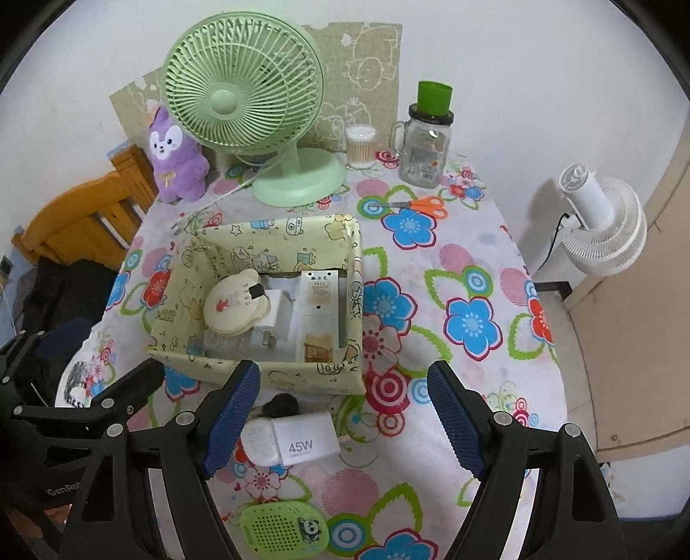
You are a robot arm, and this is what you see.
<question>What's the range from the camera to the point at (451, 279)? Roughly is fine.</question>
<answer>Somewhere near 33 centimetres.</answer>
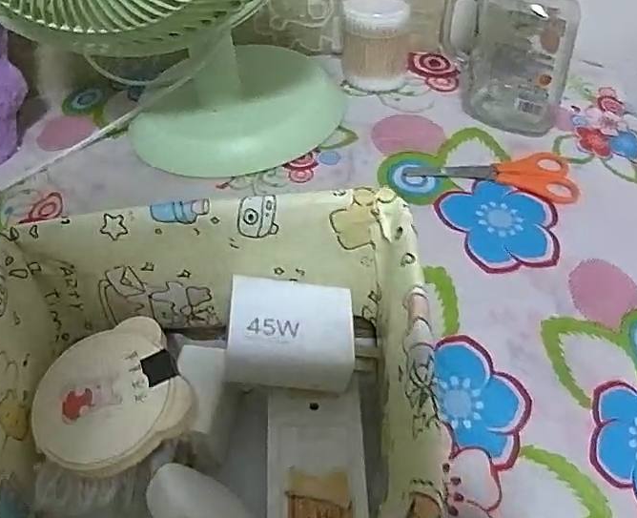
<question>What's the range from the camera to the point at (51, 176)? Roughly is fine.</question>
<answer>Somewhere near 44 centimetres.</answer>
